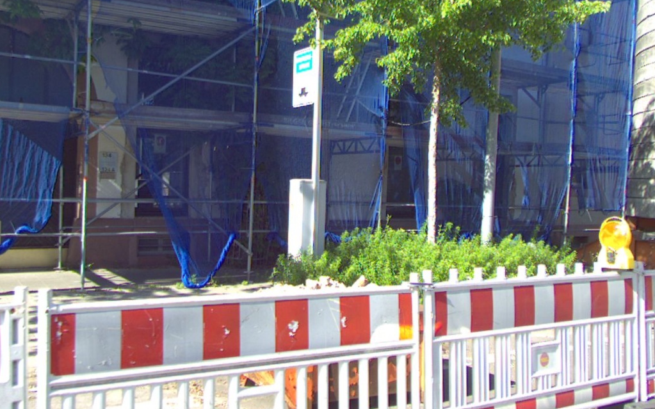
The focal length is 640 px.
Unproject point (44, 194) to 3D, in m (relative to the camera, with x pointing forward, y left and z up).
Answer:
(7.75, 3.63, 0.13)

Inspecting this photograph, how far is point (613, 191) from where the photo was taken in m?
18.1

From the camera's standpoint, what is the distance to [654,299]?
16.5ft

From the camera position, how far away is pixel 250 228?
9642 millimetres

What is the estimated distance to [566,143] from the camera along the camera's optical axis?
14.1 metres

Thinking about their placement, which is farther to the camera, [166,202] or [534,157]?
[534,157]

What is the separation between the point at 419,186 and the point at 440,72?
2.98 meters

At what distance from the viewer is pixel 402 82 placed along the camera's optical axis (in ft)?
41.3

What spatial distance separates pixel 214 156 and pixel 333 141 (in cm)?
250

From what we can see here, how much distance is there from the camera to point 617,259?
12.0m

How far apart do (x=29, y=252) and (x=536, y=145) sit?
9.93 metres

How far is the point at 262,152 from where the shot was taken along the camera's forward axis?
11195 mm

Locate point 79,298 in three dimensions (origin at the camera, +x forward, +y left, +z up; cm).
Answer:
(761, 310, -114)

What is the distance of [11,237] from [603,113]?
12.4 meters

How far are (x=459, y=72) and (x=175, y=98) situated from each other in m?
4.28

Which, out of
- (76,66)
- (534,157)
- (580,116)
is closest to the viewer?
(76,66)

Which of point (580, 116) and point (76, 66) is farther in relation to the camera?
point (580, 116)

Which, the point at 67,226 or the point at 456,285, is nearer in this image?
the point at 456,285

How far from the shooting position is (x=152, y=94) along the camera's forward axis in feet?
28.1

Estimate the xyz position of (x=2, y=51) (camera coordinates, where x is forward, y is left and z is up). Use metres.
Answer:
(9.07, 4.93, 2.25)

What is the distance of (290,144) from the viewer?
11.7 metres

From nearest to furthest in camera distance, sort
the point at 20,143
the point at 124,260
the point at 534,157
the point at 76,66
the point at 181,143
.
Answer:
the point at 20,143 < the point at 76,66 < the point at 181,143 < the point at 124,260 < the point at 534,157

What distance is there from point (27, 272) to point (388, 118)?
7.53 m
